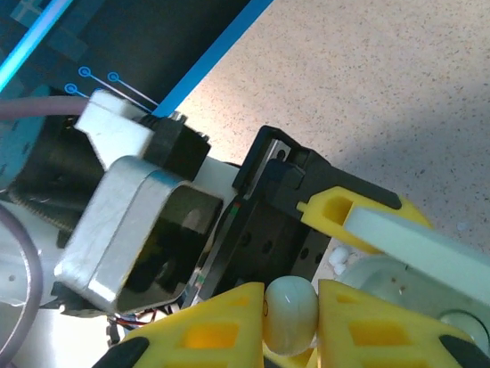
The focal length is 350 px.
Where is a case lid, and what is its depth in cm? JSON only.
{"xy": [454, 265], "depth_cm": 8.0}
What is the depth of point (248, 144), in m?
0.48
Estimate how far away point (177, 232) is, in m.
0.11
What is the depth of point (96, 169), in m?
0.17
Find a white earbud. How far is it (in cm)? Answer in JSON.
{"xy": [289, 314], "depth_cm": 8.1}
